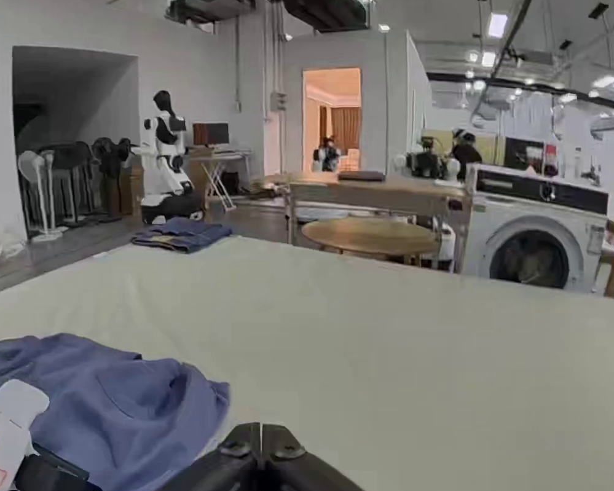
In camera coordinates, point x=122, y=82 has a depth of 436.4 centimetres.
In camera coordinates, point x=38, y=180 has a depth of 308.6 centimetres.
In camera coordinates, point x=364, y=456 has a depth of 32.6 centimetres.
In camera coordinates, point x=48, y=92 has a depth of 449.6 centimetres.
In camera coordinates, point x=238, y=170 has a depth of 598.4 centimetres.
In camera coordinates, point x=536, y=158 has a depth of 150.5 centimetres.
